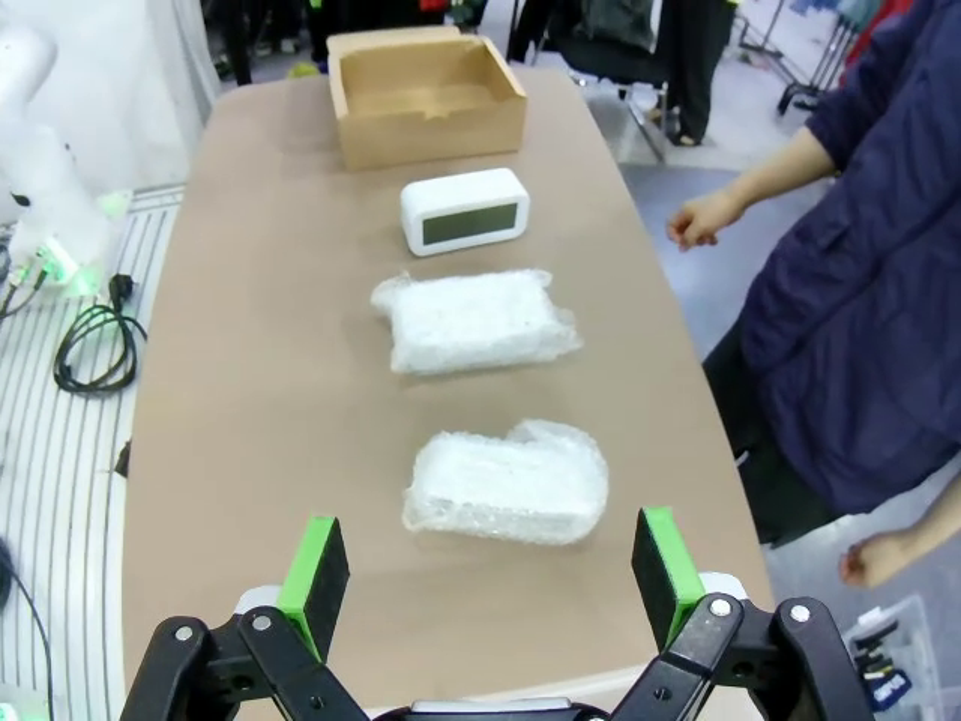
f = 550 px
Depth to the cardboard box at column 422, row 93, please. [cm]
around 76.8 cm

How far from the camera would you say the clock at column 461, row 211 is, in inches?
around 22.1 in

